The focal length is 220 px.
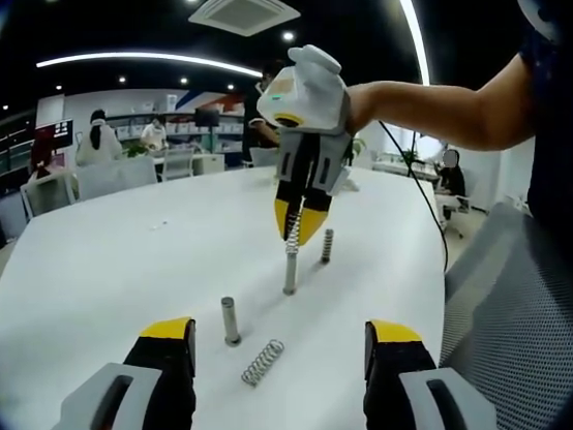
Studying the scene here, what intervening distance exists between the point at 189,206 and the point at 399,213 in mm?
675

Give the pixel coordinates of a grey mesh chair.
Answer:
(517, 307)

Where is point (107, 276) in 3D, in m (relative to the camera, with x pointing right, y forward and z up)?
(-0.291, 0.256, -0.097)

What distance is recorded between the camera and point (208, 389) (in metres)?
0.134

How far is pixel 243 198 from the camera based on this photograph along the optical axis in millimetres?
731

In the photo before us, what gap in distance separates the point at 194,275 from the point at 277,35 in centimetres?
402.5

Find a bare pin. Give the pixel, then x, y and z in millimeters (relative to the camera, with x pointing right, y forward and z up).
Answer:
(230, 321), at (-51, 178, -97)

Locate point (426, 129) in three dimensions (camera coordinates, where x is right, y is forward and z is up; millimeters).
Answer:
(187, 233, 115)

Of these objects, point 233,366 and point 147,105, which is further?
point 147,105

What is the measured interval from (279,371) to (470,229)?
4126 mm

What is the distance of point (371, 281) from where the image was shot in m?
0.304

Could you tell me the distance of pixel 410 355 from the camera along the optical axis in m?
0.068

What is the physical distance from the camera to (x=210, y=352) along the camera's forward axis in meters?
0.175

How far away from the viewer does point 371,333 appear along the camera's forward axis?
0.090 metres

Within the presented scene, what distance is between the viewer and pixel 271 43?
10.115 feet

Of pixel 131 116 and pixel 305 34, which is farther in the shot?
pixel 131 116

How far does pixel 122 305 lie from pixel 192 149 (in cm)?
300.4

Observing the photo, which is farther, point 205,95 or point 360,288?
point 205,95

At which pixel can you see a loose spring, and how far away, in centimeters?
[261,362], 17.1 centimeters

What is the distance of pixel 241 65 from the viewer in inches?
137.66
